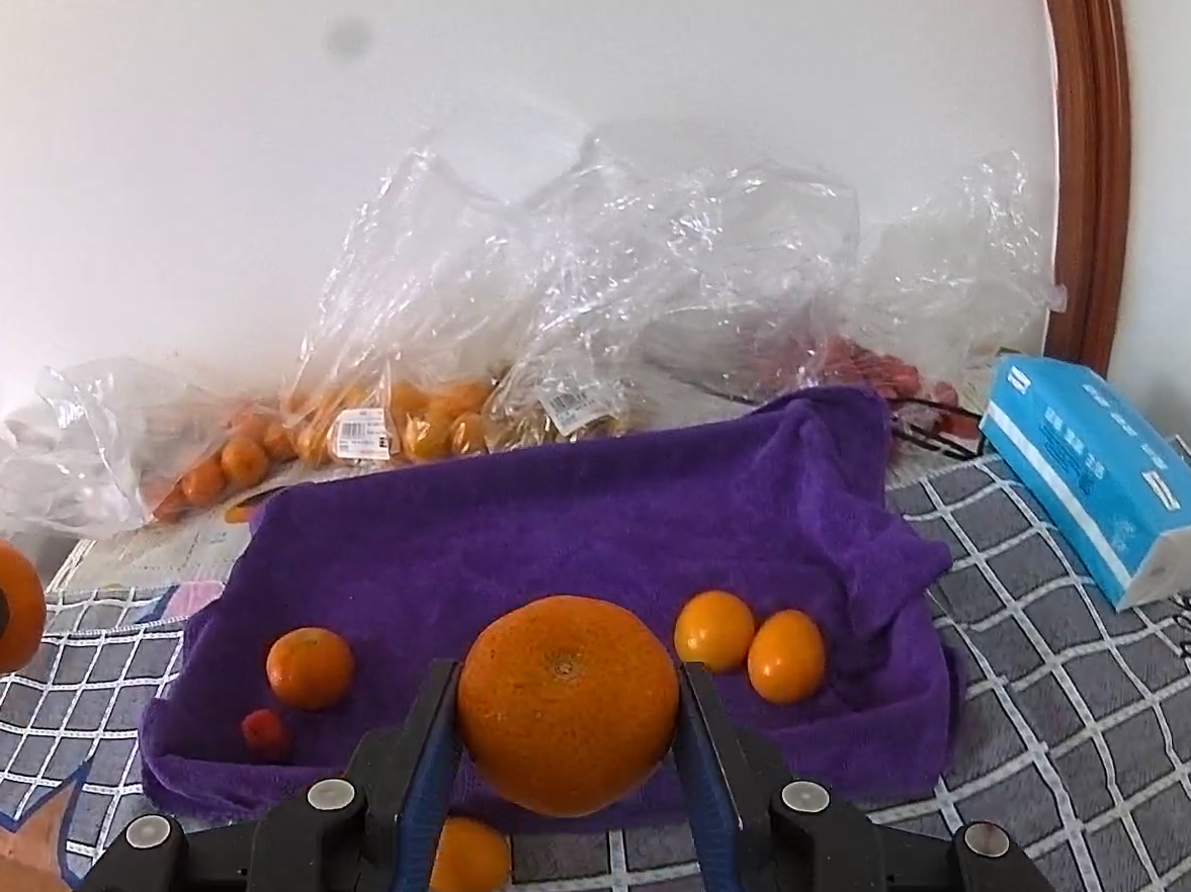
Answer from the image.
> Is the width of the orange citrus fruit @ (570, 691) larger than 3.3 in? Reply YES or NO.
NO
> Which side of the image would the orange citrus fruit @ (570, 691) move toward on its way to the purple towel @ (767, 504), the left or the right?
right
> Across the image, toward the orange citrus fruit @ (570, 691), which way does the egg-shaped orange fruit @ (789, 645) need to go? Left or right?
left
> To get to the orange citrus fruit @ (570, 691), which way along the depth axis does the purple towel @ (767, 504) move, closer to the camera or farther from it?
closer
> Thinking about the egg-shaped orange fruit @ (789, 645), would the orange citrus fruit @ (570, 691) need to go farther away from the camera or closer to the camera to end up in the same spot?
farther
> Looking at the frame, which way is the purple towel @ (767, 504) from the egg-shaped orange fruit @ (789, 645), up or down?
up
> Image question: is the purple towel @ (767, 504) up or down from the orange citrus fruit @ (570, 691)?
up
